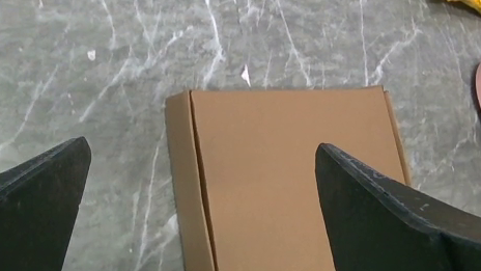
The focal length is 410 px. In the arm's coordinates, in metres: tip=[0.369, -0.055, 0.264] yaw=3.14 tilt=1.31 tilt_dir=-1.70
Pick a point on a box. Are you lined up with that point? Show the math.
Box: pixel (242, 145)
Spot straight below the gripper: (85, 220)
Error right in the image: about 0.119 m
Error up in the image: about 0.067 m
Image right, in the arm's axes = (cos(yaw), sin(yaw)) = (cos(3.14), sin(3.14)) = (-1.000, 0.002)
Image up, in the arm's axes = (-sin(yaw), cos(yaw)) = (-0.002, -1.000)
Move = error right * image right + error up * image up = 0.119 * (-1.000, 0.002) + 0.067 * (-0.002, -1.000) = (-0.119, -0.067) m
New position = tip + move = (0.369, -0.055) + (-0.119, -0.067) = (0.250, -0.122) m
Distance to move = sqrt((-0.119)^2 + (-0.067)^2) = 0.137 m
Lined up (within 0.02 m)? 0.137 >= 0.02, so no
